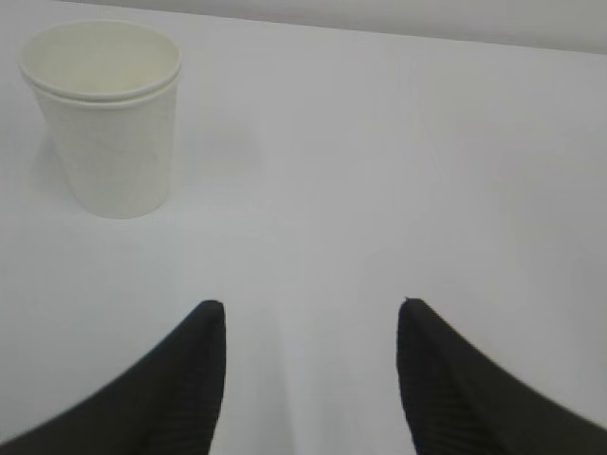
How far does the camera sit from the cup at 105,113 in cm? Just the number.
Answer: 20.4
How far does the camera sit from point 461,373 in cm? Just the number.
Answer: 8.2
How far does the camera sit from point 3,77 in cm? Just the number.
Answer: 33.0
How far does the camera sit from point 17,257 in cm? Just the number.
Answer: 22.9
